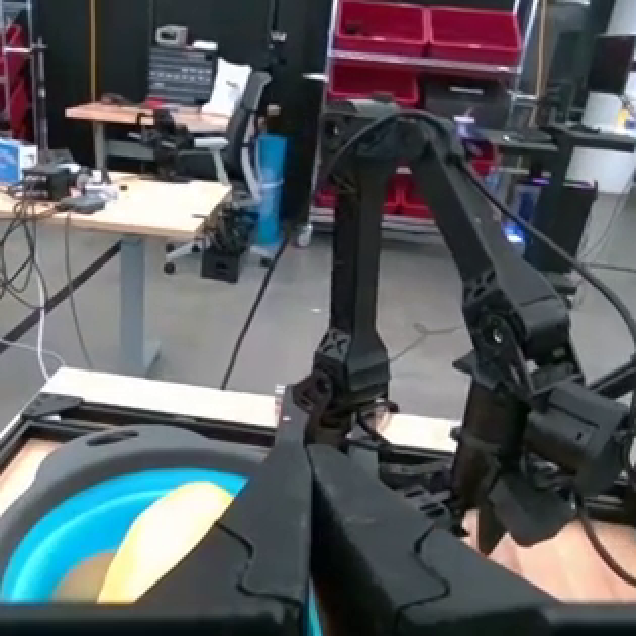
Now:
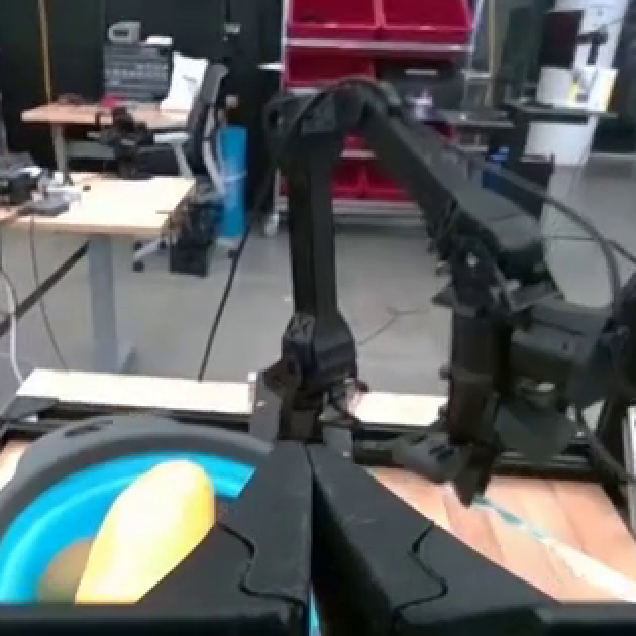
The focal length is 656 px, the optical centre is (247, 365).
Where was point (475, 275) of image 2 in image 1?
moved
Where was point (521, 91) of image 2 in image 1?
[567, 115]
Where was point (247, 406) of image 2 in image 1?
[272, 420]
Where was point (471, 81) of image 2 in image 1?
[517, 102]
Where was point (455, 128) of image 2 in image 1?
[497, 148]
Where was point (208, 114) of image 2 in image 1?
[249, 120]
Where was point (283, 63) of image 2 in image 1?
[327, 74]
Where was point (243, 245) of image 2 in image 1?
[279, 255]
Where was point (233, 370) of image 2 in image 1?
[259, 381]
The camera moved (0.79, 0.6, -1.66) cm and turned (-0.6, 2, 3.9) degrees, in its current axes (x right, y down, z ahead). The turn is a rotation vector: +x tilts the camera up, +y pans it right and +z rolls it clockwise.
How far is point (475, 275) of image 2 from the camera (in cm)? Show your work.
Match in image 1: it moved, so can't triangulate
Depth ≈ 53.9 cm
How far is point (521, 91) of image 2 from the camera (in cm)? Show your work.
Match in image 1: (567, 115)
Lens distortion: small
Without the rotation = (567, 115) rotated by (0.6, -2, -3.9) degrees = (523, 91)
Shift in x = 523 - 521 = 2 px, too small to triangulate
Depth ≈ 394.7 cm
